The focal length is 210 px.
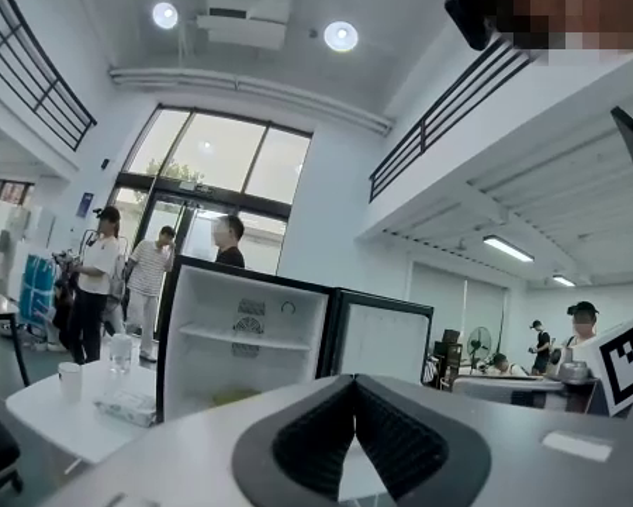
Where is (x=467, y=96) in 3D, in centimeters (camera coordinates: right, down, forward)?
(139.1, -158.7, 151.4)

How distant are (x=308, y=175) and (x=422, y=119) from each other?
1957mm

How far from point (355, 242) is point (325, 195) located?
0.94 m

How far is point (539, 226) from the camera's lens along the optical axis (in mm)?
1873

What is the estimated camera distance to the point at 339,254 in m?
3.36

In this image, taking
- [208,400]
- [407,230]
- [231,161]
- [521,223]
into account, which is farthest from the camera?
[231,161]

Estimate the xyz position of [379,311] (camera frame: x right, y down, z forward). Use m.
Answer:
(0.174, 0.164, 0.563)

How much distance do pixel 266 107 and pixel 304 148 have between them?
1041 millimetres

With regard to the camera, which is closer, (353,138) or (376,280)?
(376,280)

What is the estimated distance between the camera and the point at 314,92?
10.904 feet

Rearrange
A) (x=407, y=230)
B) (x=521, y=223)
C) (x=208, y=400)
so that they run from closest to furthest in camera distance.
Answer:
(x=208, y=400)
(x=521, y=223)
(x=407, y=230)

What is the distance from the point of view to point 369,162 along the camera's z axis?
12.222ft

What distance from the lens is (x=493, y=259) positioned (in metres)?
3.28

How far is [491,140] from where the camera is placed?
110.0cm

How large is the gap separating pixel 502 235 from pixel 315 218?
2852mm

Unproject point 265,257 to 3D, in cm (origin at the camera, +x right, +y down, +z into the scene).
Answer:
(-84.2, 5.3, 349.5)

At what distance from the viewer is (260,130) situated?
385.9cm

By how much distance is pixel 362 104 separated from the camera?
3.47 meters

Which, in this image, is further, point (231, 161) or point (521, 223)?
point (231, 161)

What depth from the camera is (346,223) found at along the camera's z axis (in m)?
3.47

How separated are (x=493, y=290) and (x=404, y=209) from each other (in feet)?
12.14

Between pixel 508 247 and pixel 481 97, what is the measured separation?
5.973 ft

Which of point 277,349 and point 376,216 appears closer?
point 277,349
